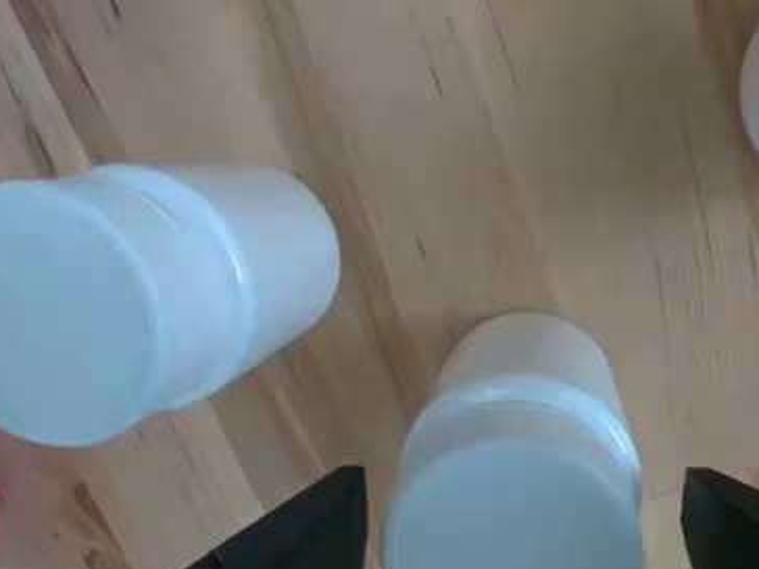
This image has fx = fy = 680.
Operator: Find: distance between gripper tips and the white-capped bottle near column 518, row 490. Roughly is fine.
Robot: approx. 1 inch
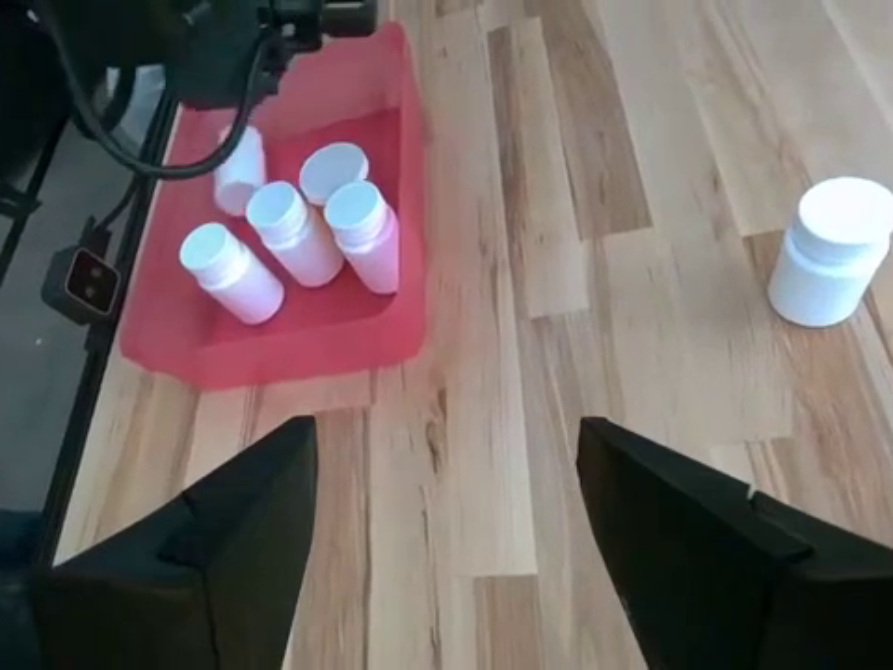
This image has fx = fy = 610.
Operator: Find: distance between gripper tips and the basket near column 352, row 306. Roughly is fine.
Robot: approx. 12 inches
